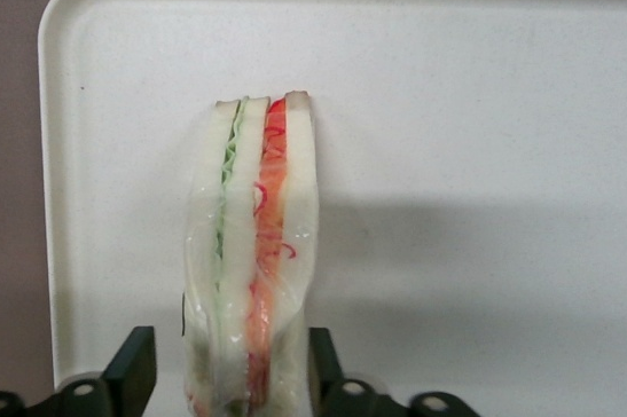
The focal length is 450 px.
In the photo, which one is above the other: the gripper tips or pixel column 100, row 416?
the gripper tips
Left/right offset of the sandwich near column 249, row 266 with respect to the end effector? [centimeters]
0.6 centimetres to the right
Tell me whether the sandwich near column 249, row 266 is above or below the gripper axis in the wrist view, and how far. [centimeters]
3.1 centimetres up
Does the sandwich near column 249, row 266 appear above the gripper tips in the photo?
yes
